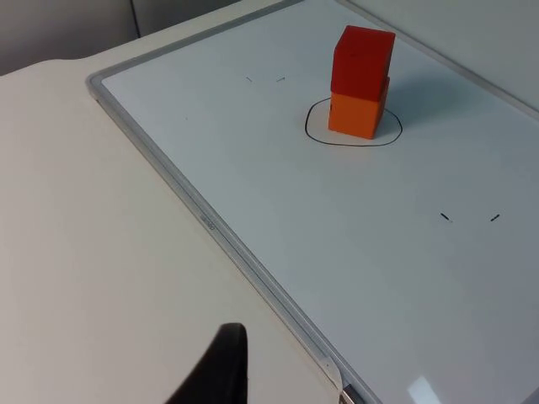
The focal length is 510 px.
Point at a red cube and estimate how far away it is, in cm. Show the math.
Position in the image: (362, 59)
Endpoints: (354, 96), (368, 28)
Apparent size = √((368 − 354)² + (96 − 28)²) = 69 px
Physical size ≈ 6.7 cm
Distance = focal length × physical size ÷ apparent size = 510 × 6.7 ÷ 69 = 49.5 cm
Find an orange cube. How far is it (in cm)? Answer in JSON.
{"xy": [358, 114], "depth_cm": 54.5}
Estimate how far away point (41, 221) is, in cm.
50.8
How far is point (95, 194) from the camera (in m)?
0.53
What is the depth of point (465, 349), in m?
0.41
